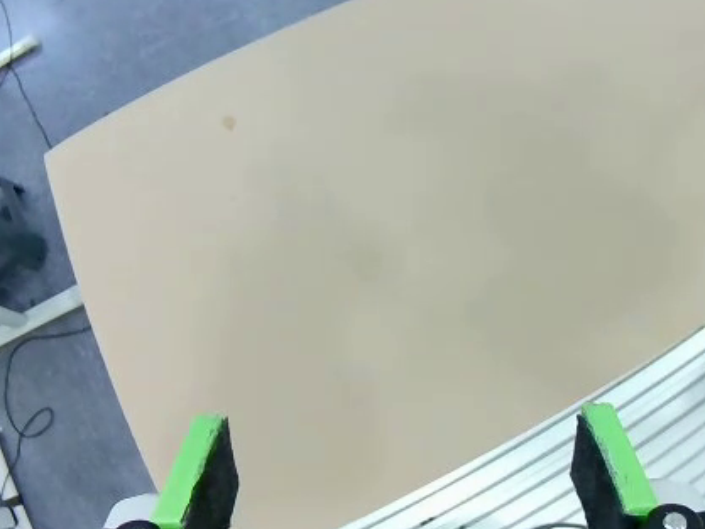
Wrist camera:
Estimate the camera's range to pixel (435, 14). Answer in centimetres.
78.4 centimeters.
Compared to pixel (10, 475), how much farther from the lens is pixel (10, 59)? Answer in centimetres.
Around 35.2 centimeters deeper.
How much distance separates the camera from pixel (127, 119)? Answer in centimetres.
It's roughly 78.2 centimeters from the lens.
